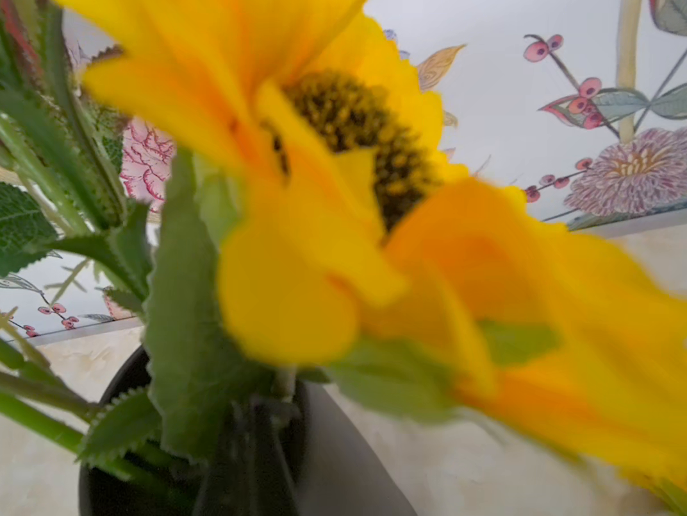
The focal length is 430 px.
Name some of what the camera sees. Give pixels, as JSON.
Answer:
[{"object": "sunflower", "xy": [343, 128]}]

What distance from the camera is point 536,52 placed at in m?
0.28

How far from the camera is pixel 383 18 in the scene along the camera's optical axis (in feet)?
0.80

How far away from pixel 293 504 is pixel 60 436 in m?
0.07

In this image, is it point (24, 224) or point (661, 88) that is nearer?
point (24, 224)

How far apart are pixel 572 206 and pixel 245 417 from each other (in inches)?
13.90

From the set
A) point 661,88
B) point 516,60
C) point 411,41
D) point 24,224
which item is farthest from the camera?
point 661,88

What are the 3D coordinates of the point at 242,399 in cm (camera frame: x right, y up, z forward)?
(-2.3, -2.8, 9.6)

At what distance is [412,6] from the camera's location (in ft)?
0.79

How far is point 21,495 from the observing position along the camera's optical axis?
0.34 meters

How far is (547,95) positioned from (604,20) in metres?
0.05

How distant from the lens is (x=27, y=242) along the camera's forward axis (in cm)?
9.8

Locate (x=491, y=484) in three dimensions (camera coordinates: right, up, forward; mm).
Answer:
(80, -120, 296)

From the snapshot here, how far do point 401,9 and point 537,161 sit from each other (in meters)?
0.15

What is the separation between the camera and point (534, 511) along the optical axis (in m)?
0.29

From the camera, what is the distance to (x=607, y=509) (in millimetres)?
283

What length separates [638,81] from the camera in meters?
0.30

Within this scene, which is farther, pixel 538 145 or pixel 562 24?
pixel 538 145
